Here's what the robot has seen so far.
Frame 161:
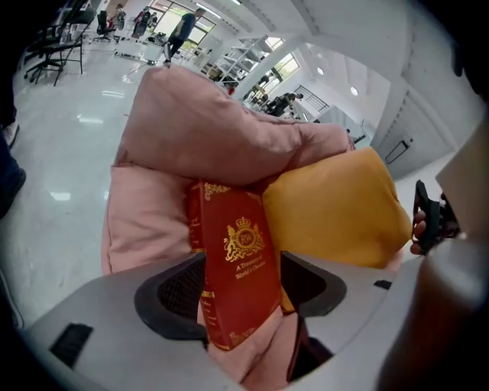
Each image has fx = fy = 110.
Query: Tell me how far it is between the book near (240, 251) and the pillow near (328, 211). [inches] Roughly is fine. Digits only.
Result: 9
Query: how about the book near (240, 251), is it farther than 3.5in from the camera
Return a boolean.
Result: true
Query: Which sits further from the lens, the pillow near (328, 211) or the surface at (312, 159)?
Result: surface at (312, 159)
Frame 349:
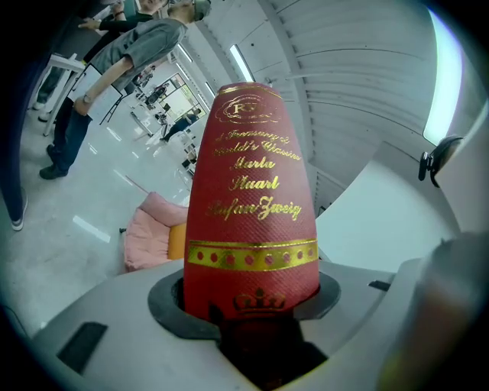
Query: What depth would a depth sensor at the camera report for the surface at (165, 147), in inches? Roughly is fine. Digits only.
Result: 106
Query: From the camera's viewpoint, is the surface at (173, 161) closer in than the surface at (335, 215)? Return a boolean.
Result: false
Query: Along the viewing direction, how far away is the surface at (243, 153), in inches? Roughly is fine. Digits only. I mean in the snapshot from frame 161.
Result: 8
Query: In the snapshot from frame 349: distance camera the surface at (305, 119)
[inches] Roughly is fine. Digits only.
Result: 74
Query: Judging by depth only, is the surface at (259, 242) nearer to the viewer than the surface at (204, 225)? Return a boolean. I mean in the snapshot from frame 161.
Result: false
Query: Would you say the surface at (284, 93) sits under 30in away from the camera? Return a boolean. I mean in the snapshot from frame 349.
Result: false
